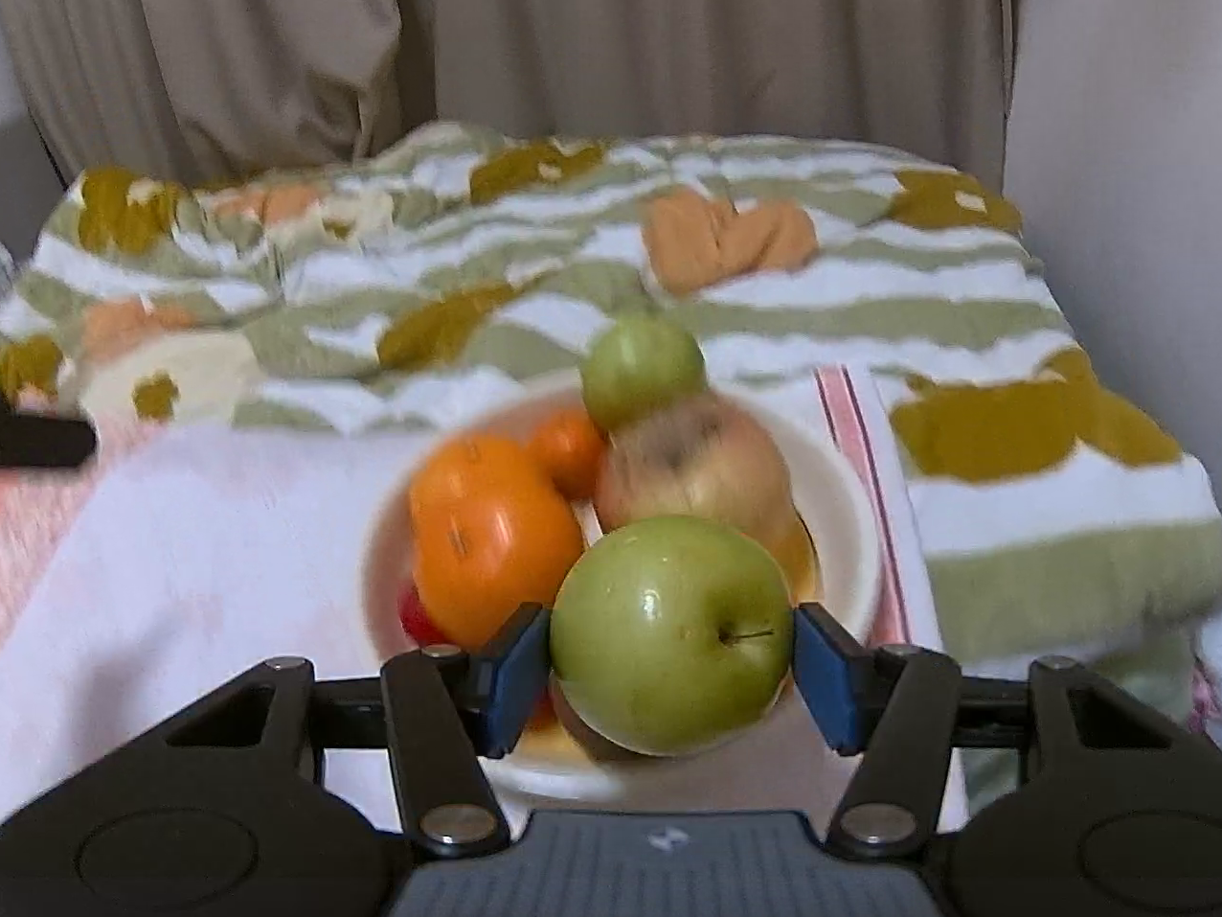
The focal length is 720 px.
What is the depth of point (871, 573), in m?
0.24
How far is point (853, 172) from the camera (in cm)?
100.6
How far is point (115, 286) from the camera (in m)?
0.87
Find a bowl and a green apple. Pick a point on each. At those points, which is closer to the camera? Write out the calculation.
Bowl: pixel (562, 764), depth: about 20.6 cm
Green apple: pixel (674, 621), depth: about 12.1 cm
Compare the depths: 12.1 < 20.6
Answer: green apple
